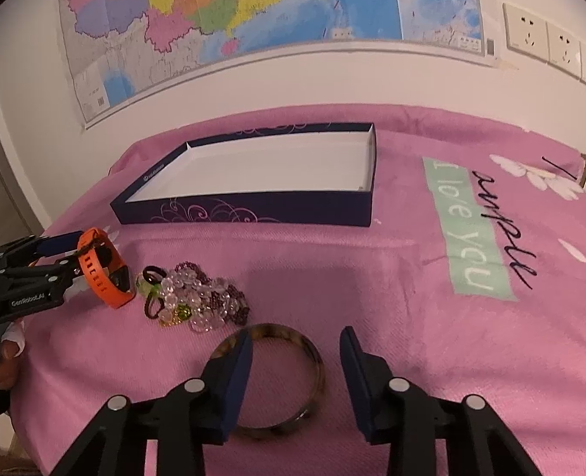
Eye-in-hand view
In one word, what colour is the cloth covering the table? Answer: Pink
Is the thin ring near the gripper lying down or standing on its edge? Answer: Lying flat
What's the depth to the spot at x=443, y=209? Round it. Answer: 8 in
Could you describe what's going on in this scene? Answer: A gripper reaches over a cloth-covered table towards a thin ring, beside a cluster of clear and dark beads. Another black gripper at the left edge is by a curved orange and black item, and a shallow box with a white interior sits further back. A colourful map hangs on the wall behind.
